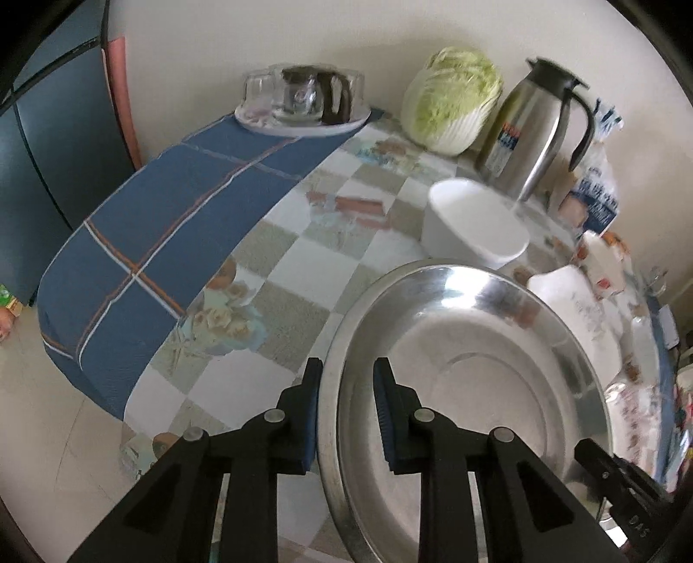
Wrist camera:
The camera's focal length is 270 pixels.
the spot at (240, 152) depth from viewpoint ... 34 centimetres
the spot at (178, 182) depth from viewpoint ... 29 centimetres
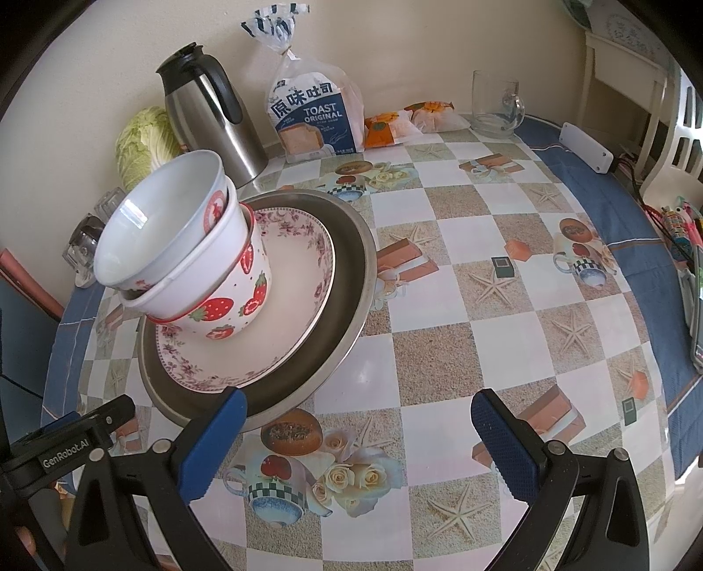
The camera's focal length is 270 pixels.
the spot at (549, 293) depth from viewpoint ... 21 centimetres
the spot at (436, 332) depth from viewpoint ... 22 centimetres
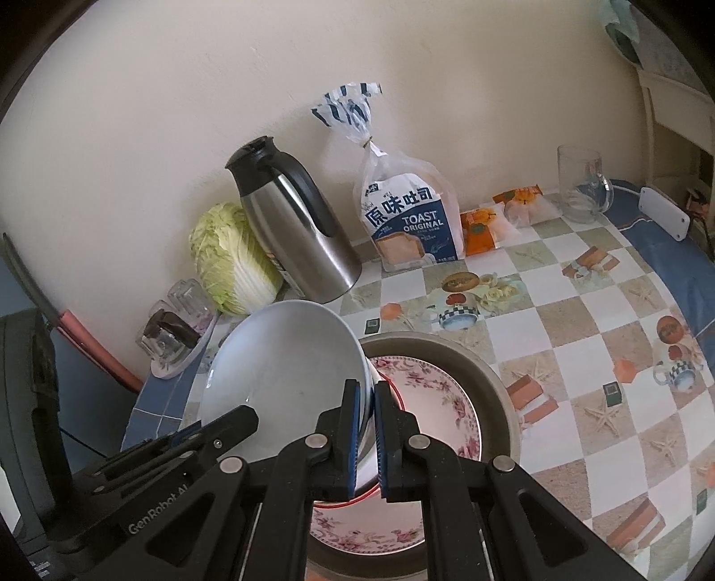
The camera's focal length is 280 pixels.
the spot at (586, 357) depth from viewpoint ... 22 centimetres
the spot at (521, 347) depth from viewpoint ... 26 centimetres
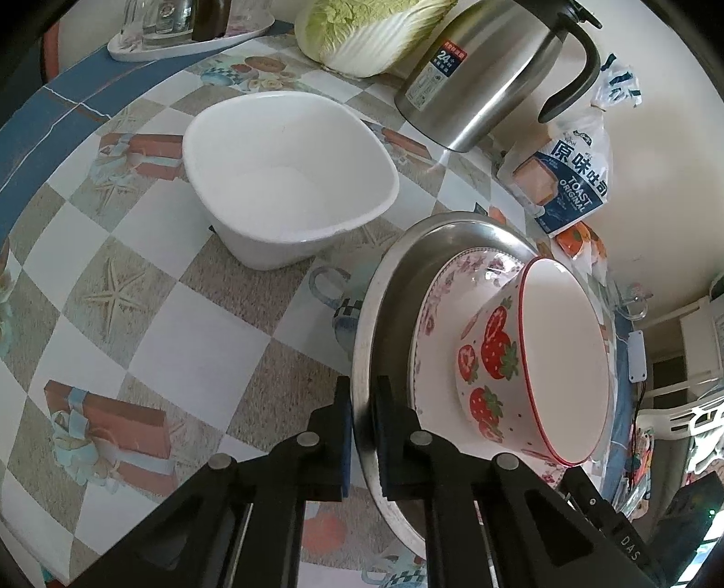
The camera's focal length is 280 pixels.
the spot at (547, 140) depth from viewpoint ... 25 centimetres
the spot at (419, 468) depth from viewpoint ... 7 centimetres
